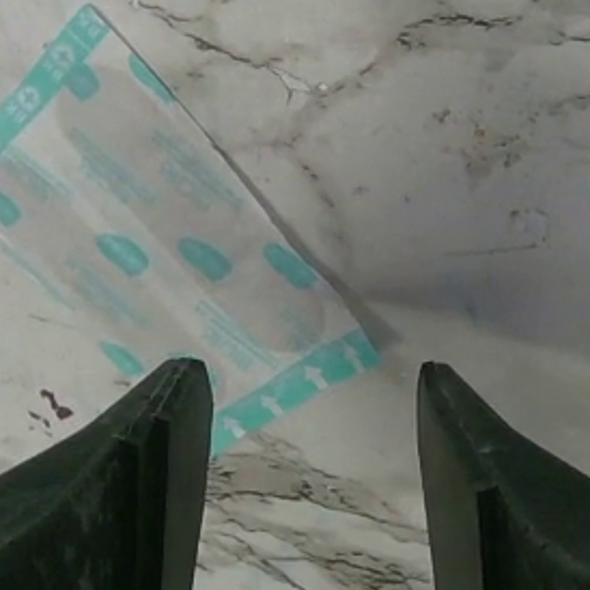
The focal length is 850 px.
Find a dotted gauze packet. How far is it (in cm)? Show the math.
Pixel: (93, 179)
Endpoints: (9, 97), (306, 402)
Apparent size = √((306 - 9)² + (402 - 97)²) = 426 px
True size ≈ 9.0 cm
Distance from the camera = focal length · true size / apparent size = 850 · 9.0 / 426 = 18.0 cm
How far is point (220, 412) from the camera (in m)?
0.20
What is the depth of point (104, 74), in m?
0.16
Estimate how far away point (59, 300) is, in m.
0.20
